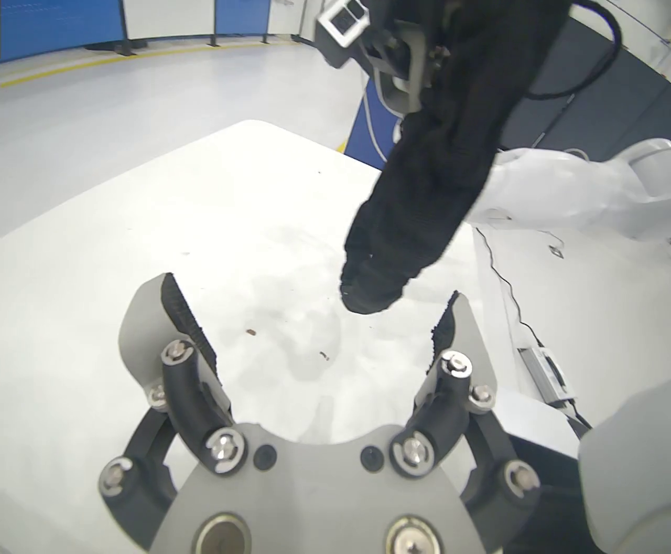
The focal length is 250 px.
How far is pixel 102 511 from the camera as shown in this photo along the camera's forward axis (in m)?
0.151

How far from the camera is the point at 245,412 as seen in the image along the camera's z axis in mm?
217

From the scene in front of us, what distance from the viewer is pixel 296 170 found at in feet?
1.680

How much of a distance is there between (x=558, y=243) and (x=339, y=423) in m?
2.941

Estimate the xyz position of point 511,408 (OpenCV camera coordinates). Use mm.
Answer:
(471, 314, 592)

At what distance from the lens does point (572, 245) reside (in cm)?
222.4

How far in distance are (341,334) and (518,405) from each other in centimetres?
62.0

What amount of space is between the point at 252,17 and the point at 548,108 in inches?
168.70

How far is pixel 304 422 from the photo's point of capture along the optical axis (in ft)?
0.735

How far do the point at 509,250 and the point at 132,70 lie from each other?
359.7 cm

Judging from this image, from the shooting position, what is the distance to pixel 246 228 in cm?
36.5

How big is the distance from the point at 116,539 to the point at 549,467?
798 mm

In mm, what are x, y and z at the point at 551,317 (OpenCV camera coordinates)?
(1427, 224, 1480)

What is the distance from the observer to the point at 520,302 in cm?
148.6

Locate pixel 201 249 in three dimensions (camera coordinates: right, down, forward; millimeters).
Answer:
(-153, -40, 320)

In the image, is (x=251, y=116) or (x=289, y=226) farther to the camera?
(x=251, y=116)

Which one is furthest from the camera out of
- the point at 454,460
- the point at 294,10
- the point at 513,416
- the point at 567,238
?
the point at 294,10

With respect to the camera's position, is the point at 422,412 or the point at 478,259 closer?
the point at 422,412

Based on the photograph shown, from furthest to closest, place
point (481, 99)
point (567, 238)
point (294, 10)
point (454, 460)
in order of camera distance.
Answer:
point (294, 10)
point (567, 238)
point (454, 460)
point (481, 99)

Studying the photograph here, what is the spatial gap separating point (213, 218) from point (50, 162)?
1.573m

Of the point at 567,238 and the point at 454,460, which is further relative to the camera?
the point at 567,238

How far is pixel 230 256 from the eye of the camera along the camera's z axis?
325 millimetres

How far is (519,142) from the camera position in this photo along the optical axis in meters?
3.194
